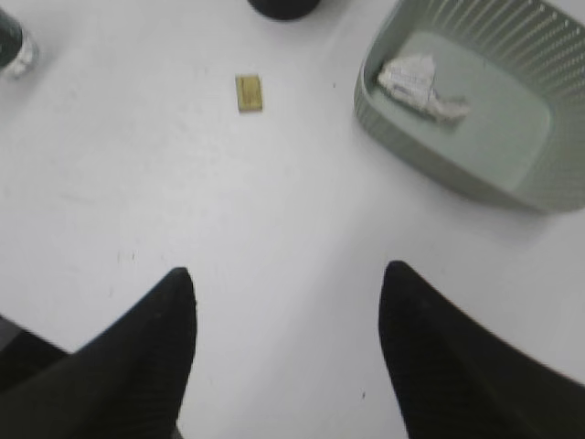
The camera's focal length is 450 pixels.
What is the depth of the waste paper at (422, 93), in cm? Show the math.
True size: about 7.3 cm
Edges: (396, 57), (443, 121)
Size in pixels = sqrt((443 - 396)^2 + (121 - 57)^2) = 79 px
Depth = focal length * true size / size in pixels = 450 * 7.3 / 79 = 41.6 cm
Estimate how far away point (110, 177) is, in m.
0.402
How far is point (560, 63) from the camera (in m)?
0.385
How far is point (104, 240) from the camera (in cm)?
39.9
